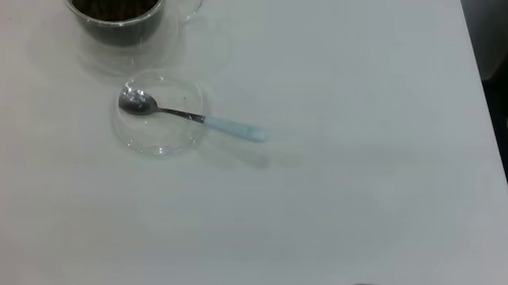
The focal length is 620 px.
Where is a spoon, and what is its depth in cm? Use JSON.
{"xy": [135, 102], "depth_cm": 54.8}
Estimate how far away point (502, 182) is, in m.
0.536
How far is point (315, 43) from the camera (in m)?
0.603
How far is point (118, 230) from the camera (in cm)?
49.2
